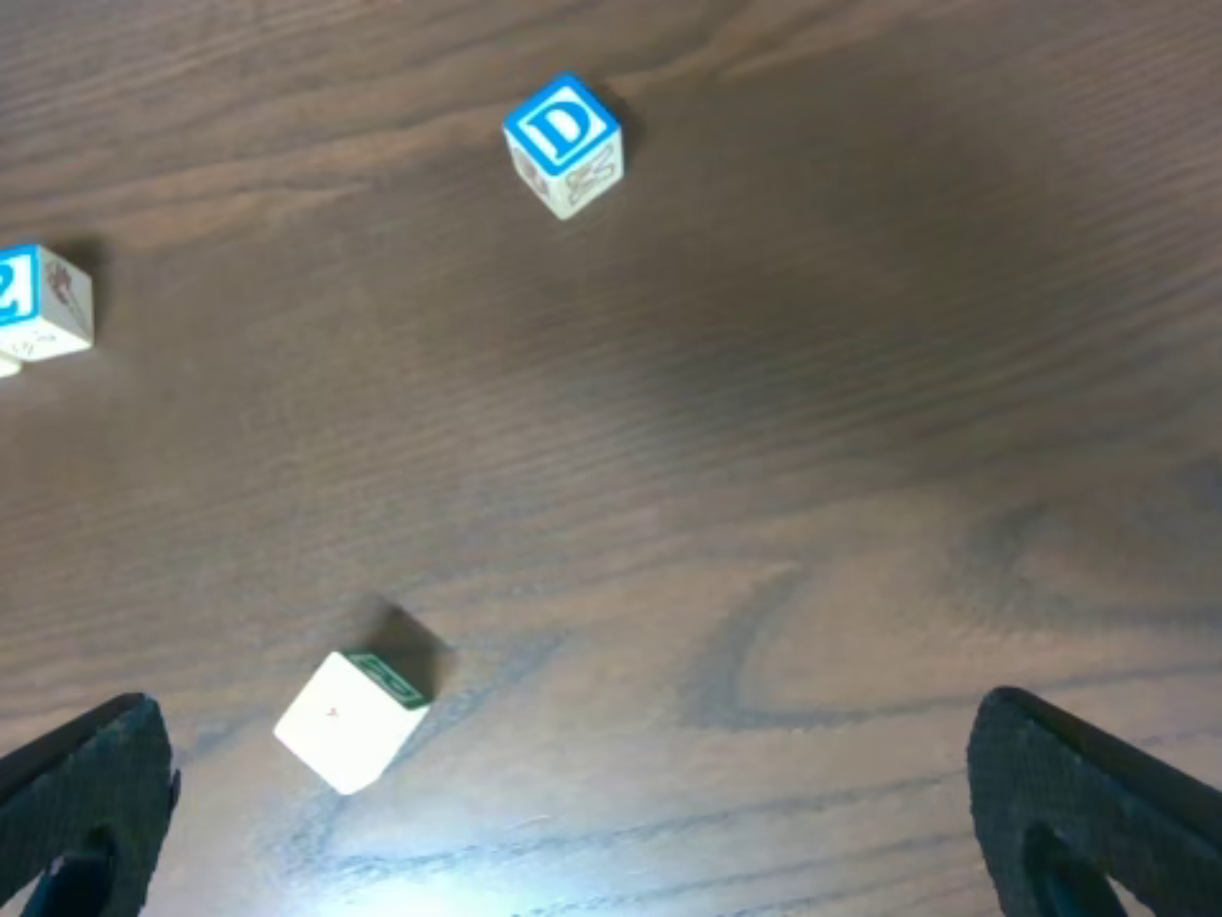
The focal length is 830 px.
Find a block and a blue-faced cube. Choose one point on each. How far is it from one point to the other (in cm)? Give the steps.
Block: pixel (561, 131), depth ≈ 27.6 cm
Blue-faced cube: pixel (31, 306), depth ≈ 28.4 cm
Difference in the image plane ≈ 19.2 cm
Depth difference = 28.4 - 27.6 = 0.8 cm
Total distance = √(difference in the image plane² + depth difference²) = √(19.2² + 0.8²) = 19.2 cm
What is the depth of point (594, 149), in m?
0.274
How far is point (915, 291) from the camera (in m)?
0.281
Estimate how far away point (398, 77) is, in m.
0.323
